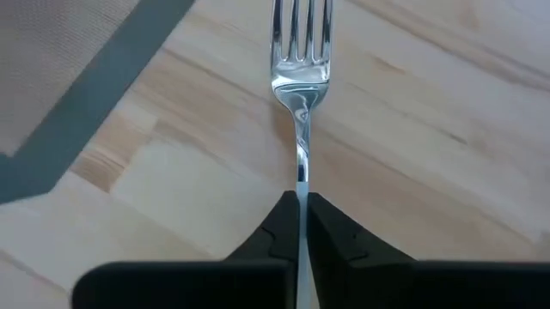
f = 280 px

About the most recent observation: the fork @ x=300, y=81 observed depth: 4.7 inches
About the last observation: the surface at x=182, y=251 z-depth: 5.1 inches
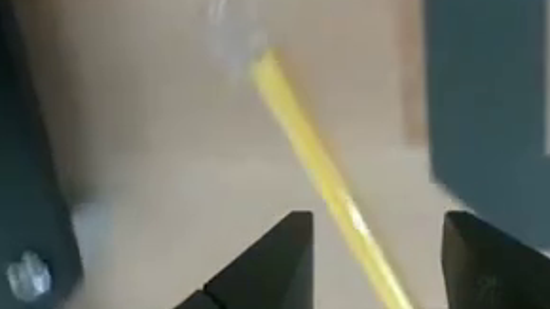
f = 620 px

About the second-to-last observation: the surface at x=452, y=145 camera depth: 5.5 inches
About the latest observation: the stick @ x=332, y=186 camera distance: 6.0 inches
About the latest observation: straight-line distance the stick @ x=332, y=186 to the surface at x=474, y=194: 1.4 inches
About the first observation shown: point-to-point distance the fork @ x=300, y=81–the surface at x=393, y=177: 2.6 inches
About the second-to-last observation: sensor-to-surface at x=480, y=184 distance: 5.3 inches
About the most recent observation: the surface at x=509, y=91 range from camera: 5.4 inches
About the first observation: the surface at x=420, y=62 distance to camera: 5.9 inches
